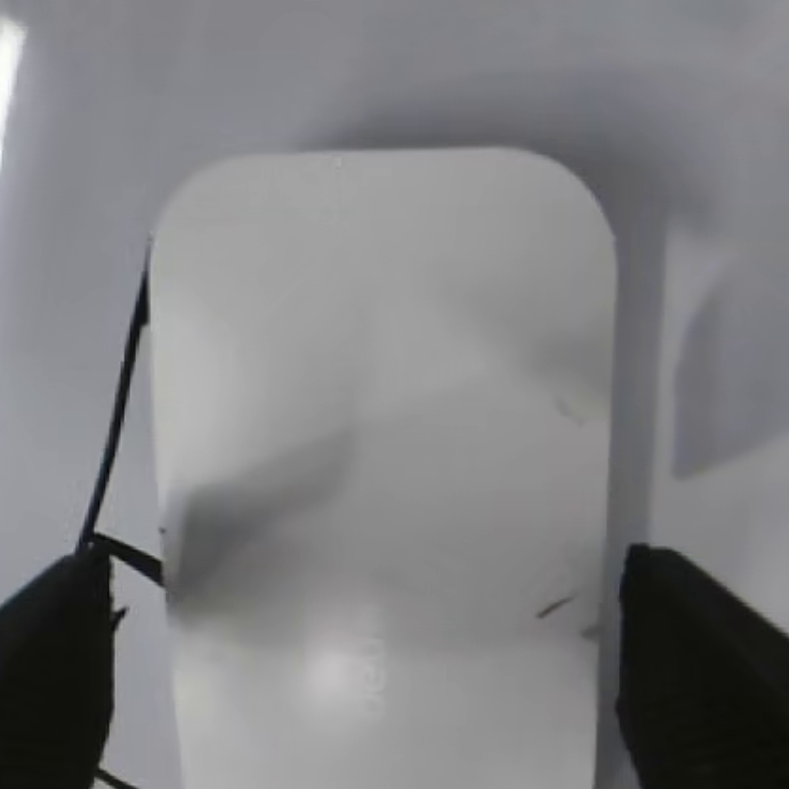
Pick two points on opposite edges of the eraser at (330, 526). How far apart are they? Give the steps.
Physical size ≈ 6.0 cm
Endpoints: (159, 526), (605, 526)
Apparent size = 605 - 159 = 446 px
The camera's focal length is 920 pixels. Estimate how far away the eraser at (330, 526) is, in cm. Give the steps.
Distance = focal length * physical size / apparent size = 920 * 6.0 / 446 = 12.4 cm
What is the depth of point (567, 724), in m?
0.125
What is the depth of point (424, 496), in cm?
11.9
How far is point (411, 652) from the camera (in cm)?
12.5
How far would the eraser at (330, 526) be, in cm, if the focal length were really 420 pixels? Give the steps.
Distance = focal length * physical size / apparent size = 420 * 6.0 / 446 = 5.7 cm
